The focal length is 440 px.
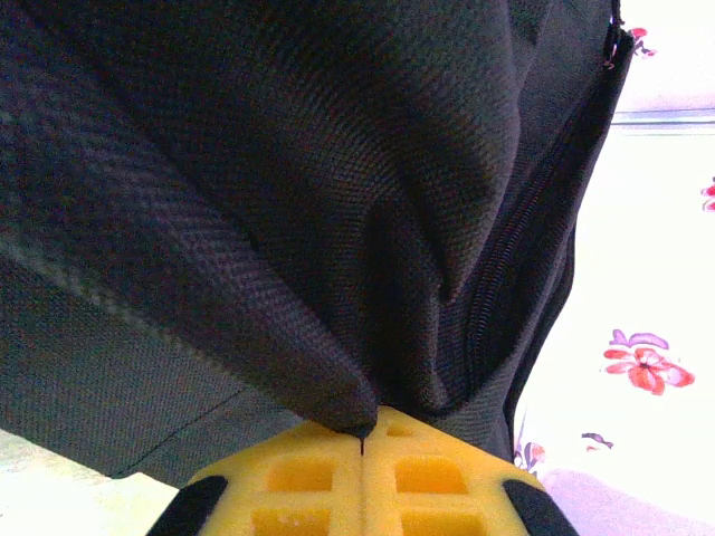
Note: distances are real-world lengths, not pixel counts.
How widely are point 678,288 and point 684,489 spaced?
27.2cm

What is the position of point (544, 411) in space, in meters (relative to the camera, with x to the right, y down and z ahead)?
(0.297, 0.228, 0.692)

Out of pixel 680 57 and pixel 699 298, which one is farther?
pixel 699 298

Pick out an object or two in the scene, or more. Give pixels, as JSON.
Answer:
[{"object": "student bag", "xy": [280, 201]}]

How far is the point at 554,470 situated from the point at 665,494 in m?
0.139

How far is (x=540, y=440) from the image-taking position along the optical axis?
68.9 cm

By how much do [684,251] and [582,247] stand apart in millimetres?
134

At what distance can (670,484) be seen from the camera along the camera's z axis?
59.0cm

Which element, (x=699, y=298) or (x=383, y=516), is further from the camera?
(x=699, y=298)

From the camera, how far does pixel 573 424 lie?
66.6 centimetres

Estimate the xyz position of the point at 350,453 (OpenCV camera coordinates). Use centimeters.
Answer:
(-0.1, 3.0, 7.0)

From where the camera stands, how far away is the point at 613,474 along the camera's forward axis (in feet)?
2.056

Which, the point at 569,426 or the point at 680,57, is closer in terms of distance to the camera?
the point at 680,57

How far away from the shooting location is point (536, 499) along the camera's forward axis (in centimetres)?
5.9

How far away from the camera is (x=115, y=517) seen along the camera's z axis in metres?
0.161

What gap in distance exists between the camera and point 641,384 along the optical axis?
62.9 centimetres

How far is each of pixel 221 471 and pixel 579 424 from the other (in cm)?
72.6

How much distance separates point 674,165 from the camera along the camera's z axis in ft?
2.146
